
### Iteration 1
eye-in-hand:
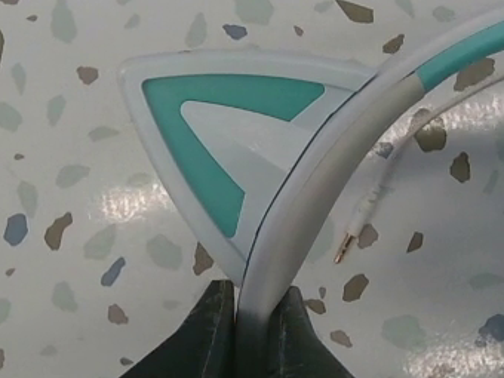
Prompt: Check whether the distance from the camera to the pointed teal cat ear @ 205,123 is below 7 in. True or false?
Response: True

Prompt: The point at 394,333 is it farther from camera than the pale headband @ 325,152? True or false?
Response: True


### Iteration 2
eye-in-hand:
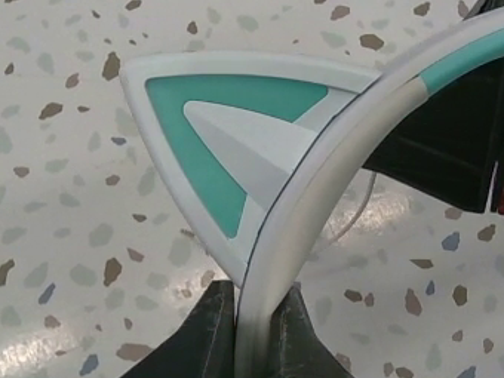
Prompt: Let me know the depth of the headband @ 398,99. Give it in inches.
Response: 4.4 in

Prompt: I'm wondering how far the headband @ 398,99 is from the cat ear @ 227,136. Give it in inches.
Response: 1.4 in

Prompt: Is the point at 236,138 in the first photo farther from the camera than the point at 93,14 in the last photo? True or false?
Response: False

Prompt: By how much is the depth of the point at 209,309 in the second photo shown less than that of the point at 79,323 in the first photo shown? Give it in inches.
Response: 6.3 in

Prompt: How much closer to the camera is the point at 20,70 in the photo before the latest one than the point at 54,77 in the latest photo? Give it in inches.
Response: 6.9 in

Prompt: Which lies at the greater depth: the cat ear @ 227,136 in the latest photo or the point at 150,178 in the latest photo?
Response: The point at 150,178 in the latest photo

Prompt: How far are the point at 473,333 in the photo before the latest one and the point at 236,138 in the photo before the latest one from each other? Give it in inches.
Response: 6.6 in

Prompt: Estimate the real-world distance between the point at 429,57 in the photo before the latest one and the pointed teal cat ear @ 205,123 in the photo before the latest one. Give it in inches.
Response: 1.8 in

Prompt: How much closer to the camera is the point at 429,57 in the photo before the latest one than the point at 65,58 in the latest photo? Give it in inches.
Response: 14.0 in

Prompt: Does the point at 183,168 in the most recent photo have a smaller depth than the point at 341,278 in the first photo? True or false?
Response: True

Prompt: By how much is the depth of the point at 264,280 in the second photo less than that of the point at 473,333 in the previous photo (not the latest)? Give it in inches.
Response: 4.6 in

